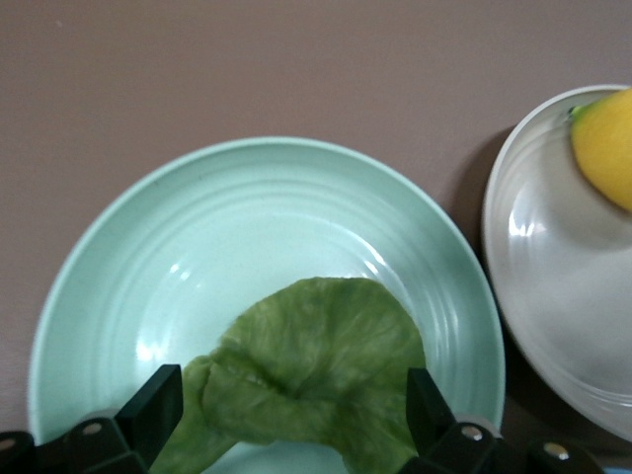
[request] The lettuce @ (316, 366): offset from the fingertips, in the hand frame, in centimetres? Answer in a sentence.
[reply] Expressed in the hand's own frame, the displacement to the lettuce @ (316, 366) is 0.9cm right, 0.4cm up and 1.2cm forward.
